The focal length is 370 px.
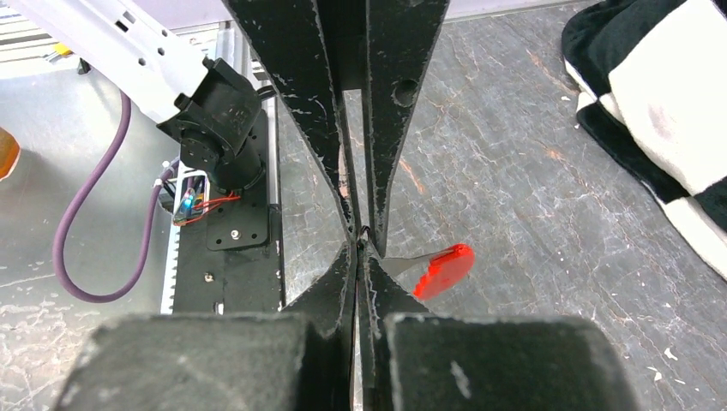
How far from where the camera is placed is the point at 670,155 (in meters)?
0.378

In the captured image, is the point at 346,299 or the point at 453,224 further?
the point at 453,224

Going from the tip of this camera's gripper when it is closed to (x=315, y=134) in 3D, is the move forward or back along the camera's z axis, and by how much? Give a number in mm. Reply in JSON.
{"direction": "back", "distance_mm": 26}

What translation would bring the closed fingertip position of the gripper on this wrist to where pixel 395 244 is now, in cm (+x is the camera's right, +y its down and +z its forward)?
(3.8, 2.4, 25.4)

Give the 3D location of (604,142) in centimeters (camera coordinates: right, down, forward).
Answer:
(28.9, -7.6, 43.7)

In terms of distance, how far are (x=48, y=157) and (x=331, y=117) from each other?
0.556 m

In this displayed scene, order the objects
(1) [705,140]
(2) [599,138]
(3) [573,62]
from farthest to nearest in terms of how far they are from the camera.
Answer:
(3) [573,62] > (2) [599,138] > (1) [705,140]

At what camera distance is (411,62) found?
0.105 meters

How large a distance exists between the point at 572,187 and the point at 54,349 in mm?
577

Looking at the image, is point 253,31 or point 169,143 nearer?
point 253,31

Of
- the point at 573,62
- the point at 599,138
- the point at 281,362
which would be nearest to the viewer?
the point at 281,362

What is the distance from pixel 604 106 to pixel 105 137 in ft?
2.119

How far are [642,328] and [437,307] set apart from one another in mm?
191

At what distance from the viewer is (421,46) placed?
101 mm

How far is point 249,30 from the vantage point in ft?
0.301

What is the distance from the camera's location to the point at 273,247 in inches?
16.14

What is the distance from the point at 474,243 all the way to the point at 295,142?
25.3cm

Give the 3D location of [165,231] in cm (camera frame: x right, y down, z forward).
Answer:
(-22.8, 2.9, 42.8)

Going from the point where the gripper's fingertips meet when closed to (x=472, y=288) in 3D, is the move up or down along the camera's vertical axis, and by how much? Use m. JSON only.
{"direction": "down", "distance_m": 0.067}

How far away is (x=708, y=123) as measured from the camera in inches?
13.46

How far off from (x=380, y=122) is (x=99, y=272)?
1.395 ft

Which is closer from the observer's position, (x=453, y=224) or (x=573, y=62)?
(x=453, y=224)

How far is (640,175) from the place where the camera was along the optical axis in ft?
1.347

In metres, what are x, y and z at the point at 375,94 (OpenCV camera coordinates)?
(0.004, -0.034, 0.113)

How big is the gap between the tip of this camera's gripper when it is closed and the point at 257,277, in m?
0.274

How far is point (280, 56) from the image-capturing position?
10.0cm

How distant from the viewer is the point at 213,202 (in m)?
0.427
